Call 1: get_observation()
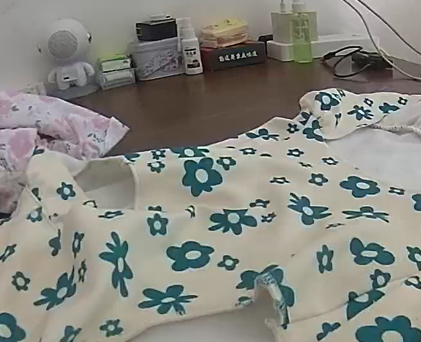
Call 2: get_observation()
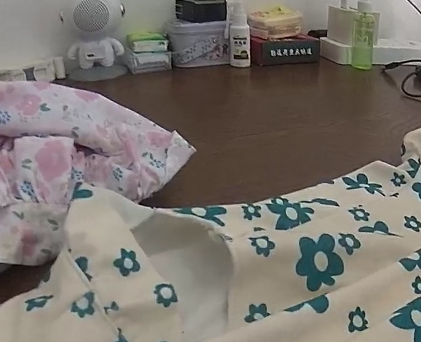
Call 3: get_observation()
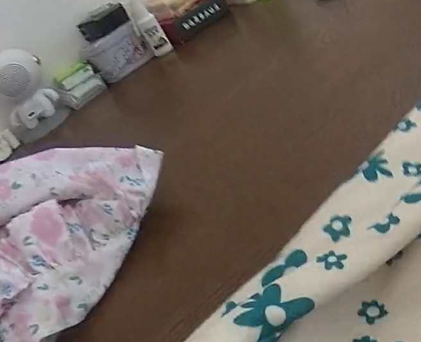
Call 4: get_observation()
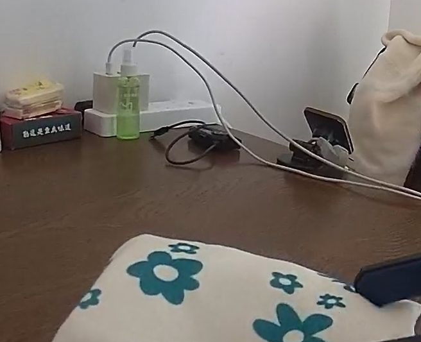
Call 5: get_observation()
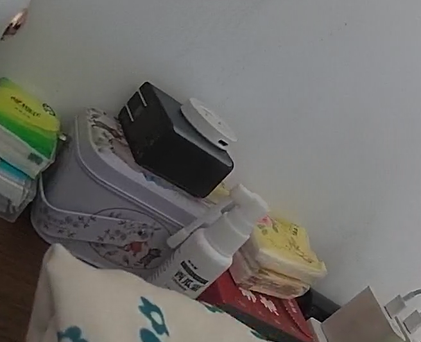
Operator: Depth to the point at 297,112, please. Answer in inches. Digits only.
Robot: 13.8
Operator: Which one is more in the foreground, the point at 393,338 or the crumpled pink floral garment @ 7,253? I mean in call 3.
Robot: point at 393,338
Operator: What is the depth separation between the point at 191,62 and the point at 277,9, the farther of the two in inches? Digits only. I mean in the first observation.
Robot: 5.1
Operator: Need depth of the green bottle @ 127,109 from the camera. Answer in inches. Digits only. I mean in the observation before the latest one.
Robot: 25.9
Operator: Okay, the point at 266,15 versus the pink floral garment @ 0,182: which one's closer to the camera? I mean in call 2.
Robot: pink floral garment @ 0,182
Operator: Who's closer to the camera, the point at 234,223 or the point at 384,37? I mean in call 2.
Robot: point at 234,223
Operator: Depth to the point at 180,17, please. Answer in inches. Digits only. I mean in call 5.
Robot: 11.6
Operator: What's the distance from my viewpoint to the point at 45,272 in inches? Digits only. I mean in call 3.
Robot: 11.2
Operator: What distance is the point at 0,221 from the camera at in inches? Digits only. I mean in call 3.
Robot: 12.4
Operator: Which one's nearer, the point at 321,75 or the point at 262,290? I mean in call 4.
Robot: point at 262,290
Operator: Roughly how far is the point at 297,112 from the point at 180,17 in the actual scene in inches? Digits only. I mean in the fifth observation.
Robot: 4.4
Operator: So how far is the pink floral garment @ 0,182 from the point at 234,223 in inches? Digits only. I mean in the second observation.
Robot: 5.4
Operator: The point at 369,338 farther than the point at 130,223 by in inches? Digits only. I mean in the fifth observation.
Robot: 3.4
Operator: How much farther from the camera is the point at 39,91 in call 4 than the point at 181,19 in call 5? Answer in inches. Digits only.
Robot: 14.0
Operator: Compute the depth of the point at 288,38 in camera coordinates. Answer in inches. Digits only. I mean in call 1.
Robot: 32.3
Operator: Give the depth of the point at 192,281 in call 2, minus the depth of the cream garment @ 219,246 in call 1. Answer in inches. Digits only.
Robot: -2.3
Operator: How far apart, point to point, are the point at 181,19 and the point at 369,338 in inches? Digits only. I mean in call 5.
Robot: 10.8
